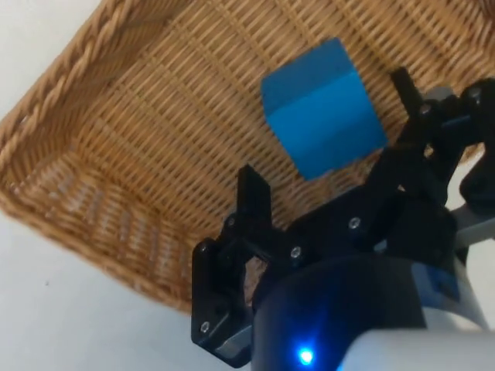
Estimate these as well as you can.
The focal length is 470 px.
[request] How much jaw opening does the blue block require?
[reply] 1.9 inches
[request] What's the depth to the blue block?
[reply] 9.4 inches
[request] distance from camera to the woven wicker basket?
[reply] 12.2 inches
